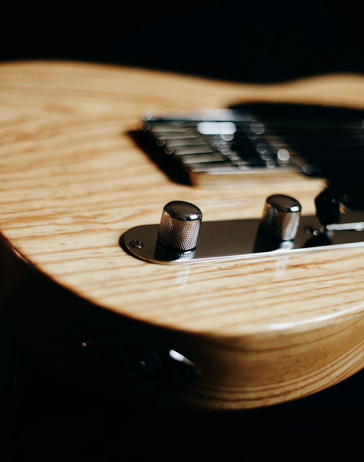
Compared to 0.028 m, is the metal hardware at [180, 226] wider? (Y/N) N
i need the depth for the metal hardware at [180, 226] roughly 28.5 cm
